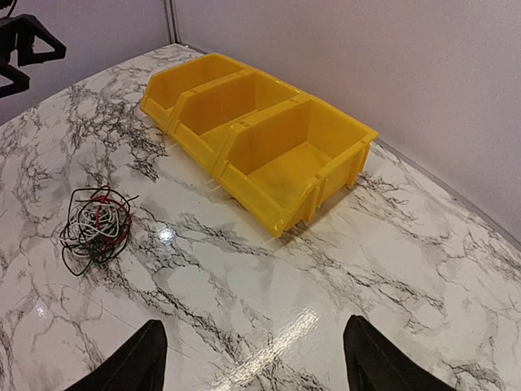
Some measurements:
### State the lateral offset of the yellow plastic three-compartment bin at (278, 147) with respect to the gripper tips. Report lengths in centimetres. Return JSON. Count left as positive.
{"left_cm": -3.5}

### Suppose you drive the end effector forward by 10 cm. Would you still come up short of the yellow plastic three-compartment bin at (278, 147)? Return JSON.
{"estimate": true}

